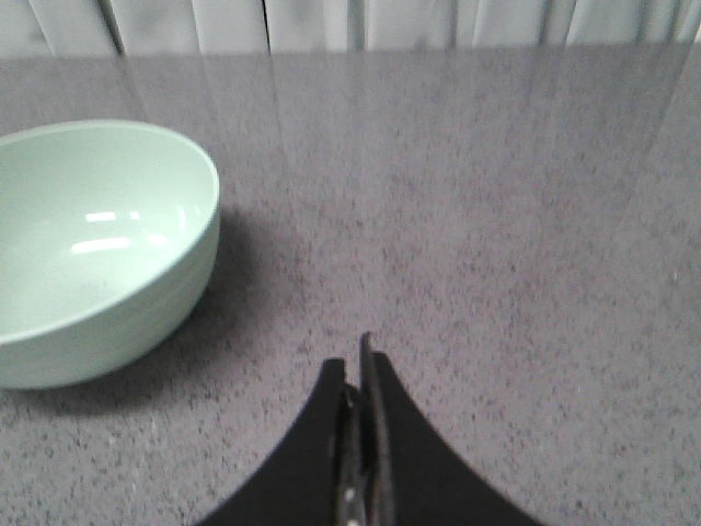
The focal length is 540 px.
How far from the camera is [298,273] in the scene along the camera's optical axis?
1.316ft

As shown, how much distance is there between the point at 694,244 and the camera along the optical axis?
0.412 meters

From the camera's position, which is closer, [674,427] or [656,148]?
[674,427]

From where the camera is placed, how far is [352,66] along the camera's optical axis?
66.1 cm

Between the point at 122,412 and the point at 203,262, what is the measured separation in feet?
0.336

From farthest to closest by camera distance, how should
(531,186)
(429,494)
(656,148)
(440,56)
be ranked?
(440,56) → (656,148) → (531,186) → (429,494)

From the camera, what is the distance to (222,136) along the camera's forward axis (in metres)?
0.547

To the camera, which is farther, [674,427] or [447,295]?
[447,295]

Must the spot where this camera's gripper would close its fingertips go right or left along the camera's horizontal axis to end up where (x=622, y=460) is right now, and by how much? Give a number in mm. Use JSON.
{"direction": "right", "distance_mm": 145}

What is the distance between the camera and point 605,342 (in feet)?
1.144

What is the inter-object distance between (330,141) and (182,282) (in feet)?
0.925

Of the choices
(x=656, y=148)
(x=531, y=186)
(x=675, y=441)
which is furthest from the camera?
(x=656, y=148)

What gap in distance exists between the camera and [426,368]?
0.337m

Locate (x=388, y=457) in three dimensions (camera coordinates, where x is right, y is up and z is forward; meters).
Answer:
(0.006, -0.029, 0.076)

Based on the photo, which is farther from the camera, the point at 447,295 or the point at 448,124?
the point at 448,124

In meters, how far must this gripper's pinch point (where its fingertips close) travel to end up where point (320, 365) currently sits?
0.229

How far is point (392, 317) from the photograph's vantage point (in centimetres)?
36.8

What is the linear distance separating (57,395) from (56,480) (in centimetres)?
5.6

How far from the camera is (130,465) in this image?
29.8 cm

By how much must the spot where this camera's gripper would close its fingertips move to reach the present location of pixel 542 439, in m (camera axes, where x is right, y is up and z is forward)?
(0.106, -0.073, 0.185)

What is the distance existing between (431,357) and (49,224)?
0.289m

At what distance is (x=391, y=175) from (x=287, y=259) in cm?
13.7

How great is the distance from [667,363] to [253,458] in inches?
10.06

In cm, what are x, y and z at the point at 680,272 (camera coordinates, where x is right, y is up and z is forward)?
(24.0, -1.6, 39.1)

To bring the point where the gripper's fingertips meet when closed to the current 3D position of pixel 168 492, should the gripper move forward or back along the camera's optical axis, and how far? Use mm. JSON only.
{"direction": "forward", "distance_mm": 170}

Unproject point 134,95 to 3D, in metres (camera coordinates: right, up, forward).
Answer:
(-0.241, 0.175, 0.616)

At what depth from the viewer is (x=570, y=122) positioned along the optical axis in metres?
0.548
